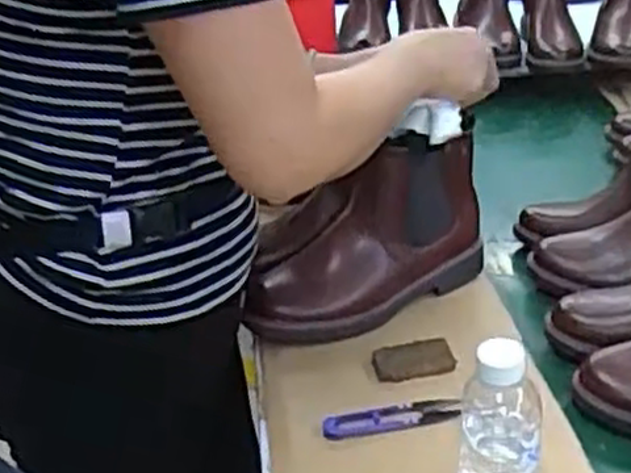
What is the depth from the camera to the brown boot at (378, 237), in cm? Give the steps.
Edges: (245, 304), (476, 190)
Physical size across the view ~ 25.4 cm
Size in the image = sqrt((476 - 245)**2 + (304 - 190)**2) = 258 px
Focal length ~ 940 px
Depth = focal length * physical size / size in the image = 940 * 25.4 / 258 = 92.5 cm
